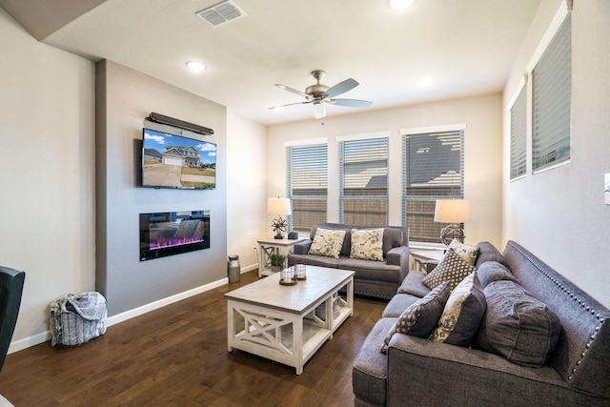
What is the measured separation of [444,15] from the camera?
7.54 feet

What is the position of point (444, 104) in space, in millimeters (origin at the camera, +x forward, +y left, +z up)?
(4316, -2099, 1490)

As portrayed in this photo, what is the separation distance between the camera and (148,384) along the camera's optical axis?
2.09m

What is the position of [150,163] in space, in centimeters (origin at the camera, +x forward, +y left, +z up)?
(335, 181, 47)

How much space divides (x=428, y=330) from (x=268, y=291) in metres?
1.46

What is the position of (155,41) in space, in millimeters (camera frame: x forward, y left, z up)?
(2660, 1382, 1501)

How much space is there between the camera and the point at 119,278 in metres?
3.14

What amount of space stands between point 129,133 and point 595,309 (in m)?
3.96

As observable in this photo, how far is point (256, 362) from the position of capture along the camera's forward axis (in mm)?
2357

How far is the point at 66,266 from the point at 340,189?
3.88 metres

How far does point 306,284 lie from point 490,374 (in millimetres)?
1743

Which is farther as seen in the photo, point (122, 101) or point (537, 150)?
point (122, 101)

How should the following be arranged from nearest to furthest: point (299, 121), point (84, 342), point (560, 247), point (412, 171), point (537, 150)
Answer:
point (560, 247), point (537, 150), point (84, 342), point (412, 171), point (299, 121)

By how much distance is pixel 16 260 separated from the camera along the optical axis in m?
2.55

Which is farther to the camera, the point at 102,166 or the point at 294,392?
the point at 102,166

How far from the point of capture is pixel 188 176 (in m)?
3.84

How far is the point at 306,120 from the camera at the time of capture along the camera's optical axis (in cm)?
539

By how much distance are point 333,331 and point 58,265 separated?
9.04 feet

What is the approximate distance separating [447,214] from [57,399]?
4048mm

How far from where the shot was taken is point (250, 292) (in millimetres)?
2568

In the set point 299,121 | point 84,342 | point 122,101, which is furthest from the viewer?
point 299,121

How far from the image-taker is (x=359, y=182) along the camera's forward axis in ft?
16.3

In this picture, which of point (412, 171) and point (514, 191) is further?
point (412, 171)
